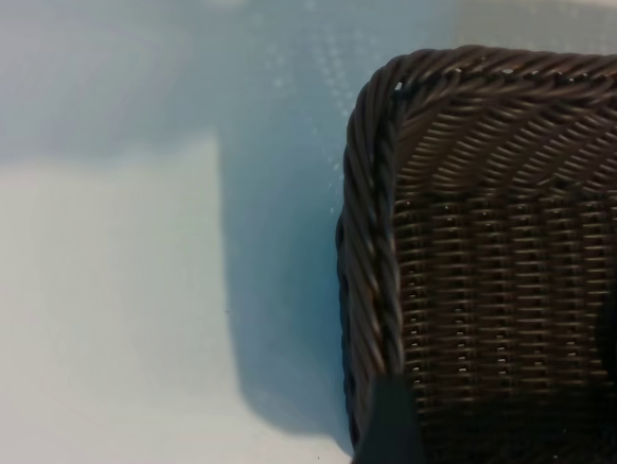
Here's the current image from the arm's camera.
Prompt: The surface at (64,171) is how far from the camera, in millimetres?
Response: It's about 201 millimetres away.

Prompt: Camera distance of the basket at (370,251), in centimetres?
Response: I'd say 15.8 centimetres.

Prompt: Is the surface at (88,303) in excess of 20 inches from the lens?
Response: no

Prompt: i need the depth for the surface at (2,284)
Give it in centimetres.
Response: Approximately 19.3 centimetres.

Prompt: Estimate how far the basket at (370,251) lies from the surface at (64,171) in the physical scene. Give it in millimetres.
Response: Best guess: 118 millimetres.

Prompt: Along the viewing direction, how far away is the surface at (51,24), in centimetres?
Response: That's 20.3 centimetres.

